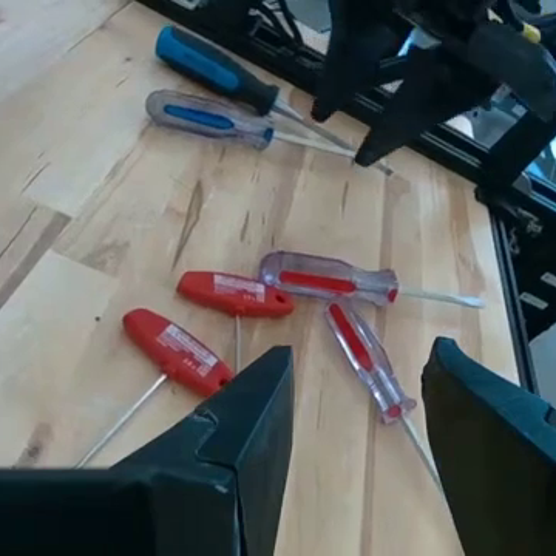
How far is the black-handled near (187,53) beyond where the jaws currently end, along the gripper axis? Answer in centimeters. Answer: 40.3 cm
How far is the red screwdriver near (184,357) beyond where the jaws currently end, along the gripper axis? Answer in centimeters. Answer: 14.8 cm
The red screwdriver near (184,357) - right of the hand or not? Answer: No
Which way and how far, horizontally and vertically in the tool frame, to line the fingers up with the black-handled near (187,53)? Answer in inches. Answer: Left: 4.9 in; up: 3.8 in
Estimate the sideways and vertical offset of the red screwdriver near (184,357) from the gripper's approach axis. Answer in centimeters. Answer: Left: 7.9 cm; down: 7.7 cm
